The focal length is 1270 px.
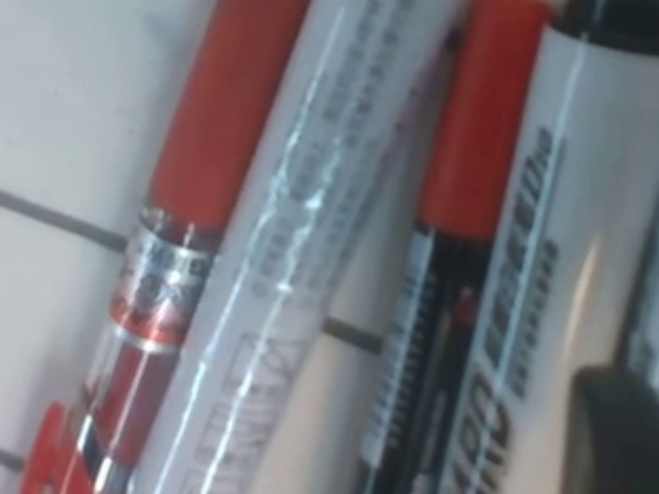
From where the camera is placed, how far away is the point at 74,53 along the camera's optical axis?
16.5 centimetres

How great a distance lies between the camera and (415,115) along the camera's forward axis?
0.14 m

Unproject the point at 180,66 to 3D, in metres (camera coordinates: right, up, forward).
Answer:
(-0.019, 0.023, 0.159)

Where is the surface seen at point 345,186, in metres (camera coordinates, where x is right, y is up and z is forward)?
(0.002, 0.007, 0.145)

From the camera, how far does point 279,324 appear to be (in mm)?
154

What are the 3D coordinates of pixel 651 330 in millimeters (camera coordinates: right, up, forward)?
(34, -9, 136)

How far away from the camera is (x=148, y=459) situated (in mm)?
165

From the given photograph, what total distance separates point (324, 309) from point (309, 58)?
1.26 inches

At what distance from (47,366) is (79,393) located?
0.01 meters

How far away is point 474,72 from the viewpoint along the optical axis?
0.14m

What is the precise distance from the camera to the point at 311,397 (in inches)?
6.57

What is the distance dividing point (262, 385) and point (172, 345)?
1.3cm

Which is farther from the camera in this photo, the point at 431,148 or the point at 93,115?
the point at 93,115

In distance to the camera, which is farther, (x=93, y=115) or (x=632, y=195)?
(x=93, y=115)

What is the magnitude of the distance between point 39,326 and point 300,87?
0.199ft

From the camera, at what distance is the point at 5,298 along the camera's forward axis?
0.593 feet

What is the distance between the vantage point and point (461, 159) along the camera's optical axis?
0.14 m

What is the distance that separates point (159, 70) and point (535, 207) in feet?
0.18

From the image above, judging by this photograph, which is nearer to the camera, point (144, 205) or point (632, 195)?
point (632, 195)

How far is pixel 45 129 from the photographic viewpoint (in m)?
0.17
